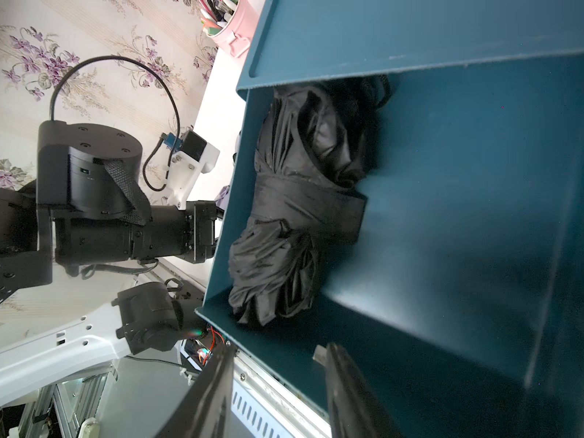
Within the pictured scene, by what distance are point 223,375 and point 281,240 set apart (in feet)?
0.244

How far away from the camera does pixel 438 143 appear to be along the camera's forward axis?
0.462 ft

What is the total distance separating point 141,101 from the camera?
22.28 inches

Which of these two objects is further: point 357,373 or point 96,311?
point 96,311

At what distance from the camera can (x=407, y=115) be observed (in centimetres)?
15.1

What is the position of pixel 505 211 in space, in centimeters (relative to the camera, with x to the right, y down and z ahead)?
(10.0, -0.4, 12.4)

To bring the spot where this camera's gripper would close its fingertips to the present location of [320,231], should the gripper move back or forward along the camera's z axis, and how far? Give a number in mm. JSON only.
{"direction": "forward", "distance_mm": 60}

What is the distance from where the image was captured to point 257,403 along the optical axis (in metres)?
0.355

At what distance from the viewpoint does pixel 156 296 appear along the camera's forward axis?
35.6 centimetres

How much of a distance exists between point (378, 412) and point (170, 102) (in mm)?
729

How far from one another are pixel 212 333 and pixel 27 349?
0.231 m

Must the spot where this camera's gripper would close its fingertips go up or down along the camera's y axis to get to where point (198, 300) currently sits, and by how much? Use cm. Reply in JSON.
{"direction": "down", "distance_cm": 8.9}

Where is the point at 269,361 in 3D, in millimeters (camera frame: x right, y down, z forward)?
(-15, 85, 157)

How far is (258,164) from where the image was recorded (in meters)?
0.162

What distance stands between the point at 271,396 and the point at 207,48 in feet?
2.543

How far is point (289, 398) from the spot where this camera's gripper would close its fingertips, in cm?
29.7

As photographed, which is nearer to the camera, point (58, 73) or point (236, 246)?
point (236, 246)

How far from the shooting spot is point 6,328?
460 millimetres

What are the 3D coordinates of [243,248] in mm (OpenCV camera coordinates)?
(-31, 17, 153)

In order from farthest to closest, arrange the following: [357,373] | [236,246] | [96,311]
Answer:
[96,311] > [236,246] > [357,373]

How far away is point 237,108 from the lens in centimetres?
53.1

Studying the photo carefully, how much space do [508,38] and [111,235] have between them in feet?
0.930

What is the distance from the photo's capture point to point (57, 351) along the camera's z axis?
27.3 centimetres

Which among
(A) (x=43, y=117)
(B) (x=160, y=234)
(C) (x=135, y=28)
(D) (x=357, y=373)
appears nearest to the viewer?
(D) (x=357, y=373)

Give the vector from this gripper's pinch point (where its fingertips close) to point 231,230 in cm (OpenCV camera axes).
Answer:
(-3.9, -4.2, 8.6)

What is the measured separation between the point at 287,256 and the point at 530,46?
0.392 feet

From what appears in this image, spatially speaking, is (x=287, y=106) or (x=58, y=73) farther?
(x=58, y=73)
